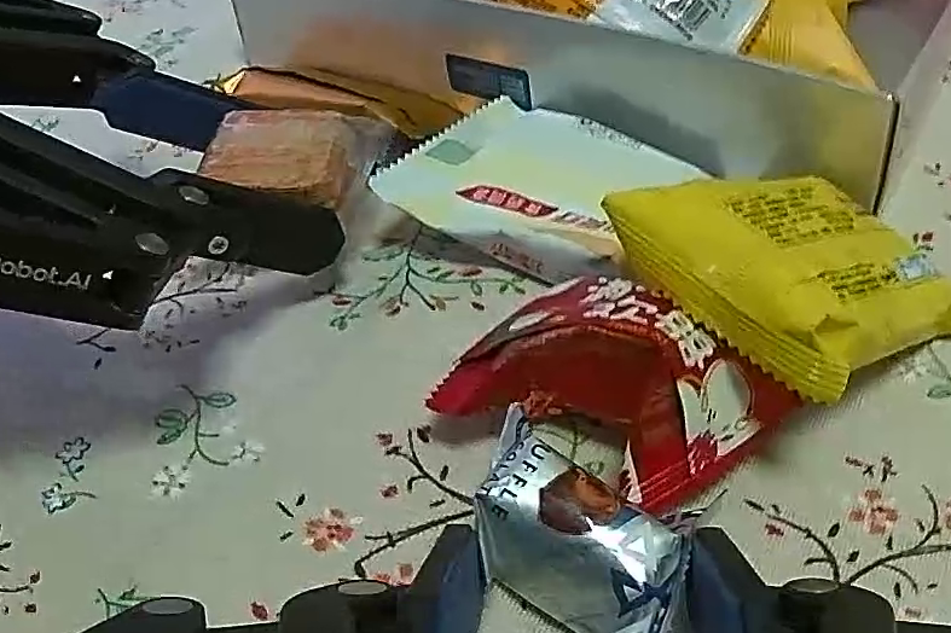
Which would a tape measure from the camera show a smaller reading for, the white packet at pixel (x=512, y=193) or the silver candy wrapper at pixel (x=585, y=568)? the silver candy wrapper
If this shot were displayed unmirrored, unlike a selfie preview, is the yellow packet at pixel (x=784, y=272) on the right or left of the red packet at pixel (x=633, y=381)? right
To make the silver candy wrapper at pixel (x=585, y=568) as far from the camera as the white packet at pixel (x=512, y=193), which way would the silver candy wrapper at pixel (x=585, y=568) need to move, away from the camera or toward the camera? away from the camera
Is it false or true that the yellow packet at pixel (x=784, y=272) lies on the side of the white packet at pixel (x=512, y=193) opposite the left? true
